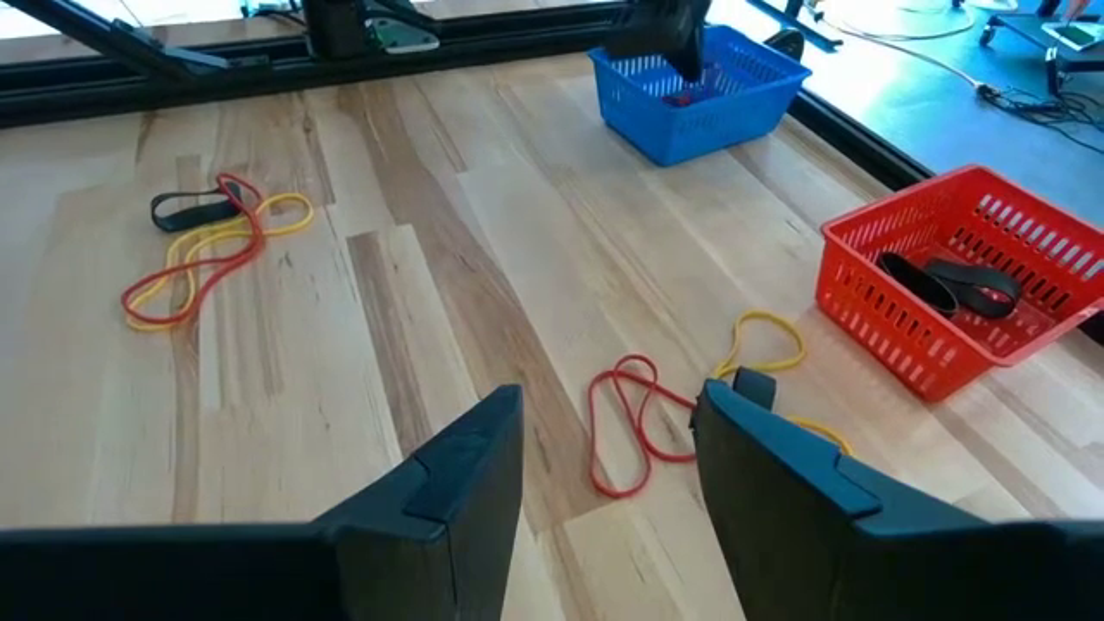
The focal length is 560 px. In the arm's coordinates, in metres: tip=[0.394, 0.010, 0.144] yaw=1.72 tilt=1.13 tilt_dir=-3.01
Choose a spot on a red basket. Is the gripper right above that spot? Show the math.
Red basket: pixel (937, 351)
Spot straight below the gripper: below the image
Offset right in the image ≈ 0.181 m
Offset up in the image ≈ 0.117 m
Image right, in the arm's axes = (cos(yaw), sin(yaw)) = (cos(1.72), sin(1.72)) = (-0.149, 0.989)
Image up, in the arm's axes = (-sin(yaw), cos(yaw)) = (-0.989, -0.149)
Move = offset right × image right + offset up × image up = 0.181 × (-0.149, 0.989) + 0.117 × (-0.989, -0.149) = (-0.143, 0.162) m
Target = tip + move = (0.394, 0.010) + (-0.143, 0.162) = (0.251, 0.172) m
Distance to move = √((-0.143)² + 0.162²) = 0.216 m
Lined up (within 0.02 m)? 0.216 ≥ 0.02, so no
